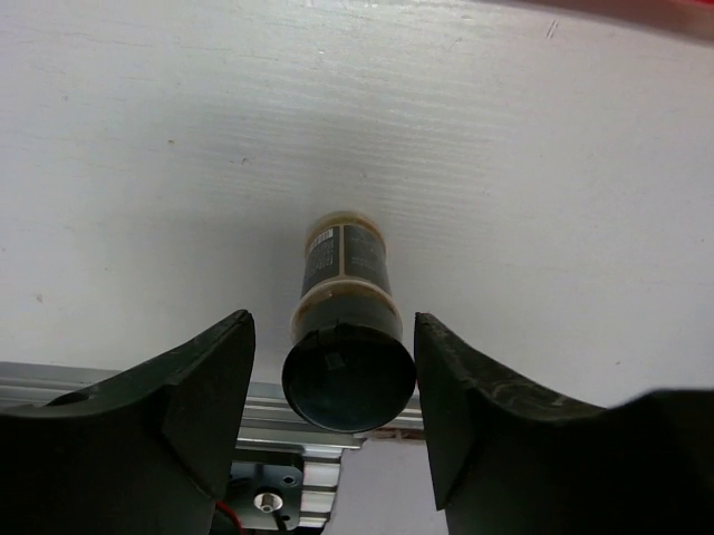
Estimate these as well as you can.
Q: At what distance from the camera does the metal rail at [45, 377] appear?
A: Roughly 10.2 inches.
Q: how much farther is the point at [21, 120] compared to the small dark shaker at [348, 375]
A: Roughly 2.6 inches.
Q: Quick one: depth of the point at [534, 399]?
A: Roughly 2.9 inches.
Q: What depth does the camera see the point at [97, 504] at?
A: Roughly 2.5 inches.
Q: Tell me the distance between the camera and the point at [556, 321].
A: Roughly 9.7 inches.
